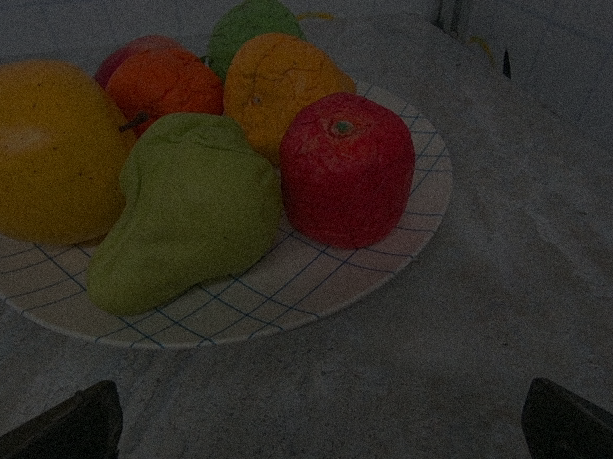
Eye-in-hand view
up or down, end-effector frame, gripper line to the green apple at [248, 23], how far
up: 0.089 metres
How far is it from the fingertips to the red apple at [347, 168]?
0.086 metres
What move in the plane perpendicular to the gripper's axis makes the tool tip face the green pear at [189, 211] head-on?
left: 0.045 metres; up: 0.024 metres
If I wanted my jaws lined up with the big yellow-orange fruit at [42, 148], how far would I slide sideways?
left: 0.106 metres
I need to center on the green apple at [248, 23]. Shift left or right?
left
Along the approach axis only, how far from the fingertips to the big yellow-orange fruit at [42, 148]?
0.084 metres
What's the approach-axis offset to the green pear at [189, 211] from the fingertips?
0.061 metres
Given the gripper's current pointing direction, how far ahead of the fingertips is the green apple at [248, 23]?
0.203 metres
